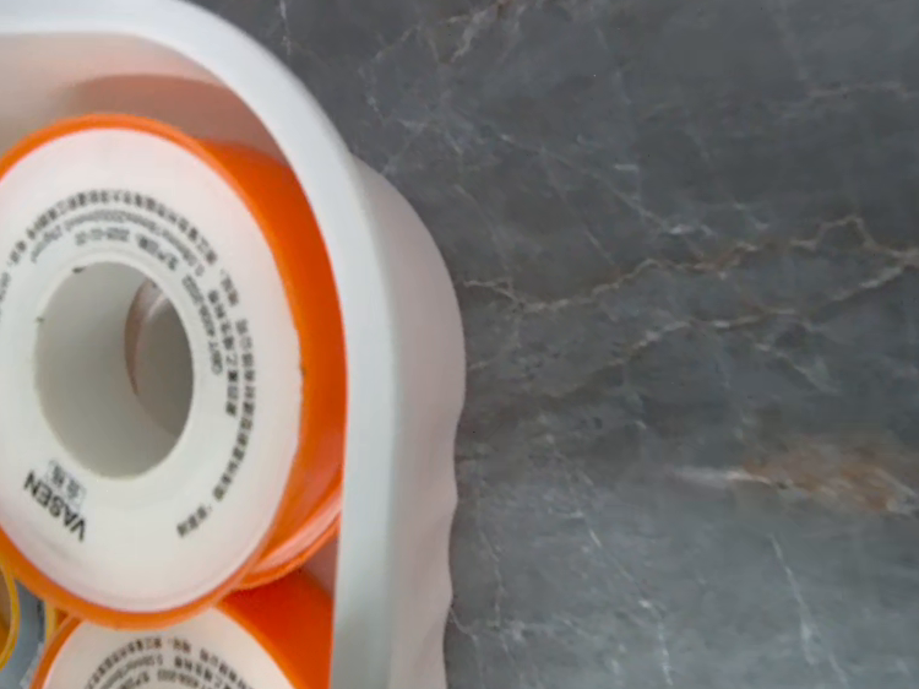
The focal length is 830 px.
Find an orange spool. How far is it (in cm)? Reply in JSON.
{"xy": [39, 508], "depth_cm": 13.2}
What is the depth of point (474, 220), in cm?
15.5
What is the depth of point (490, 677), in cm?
15.0
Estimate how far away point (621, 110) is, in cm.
14.4
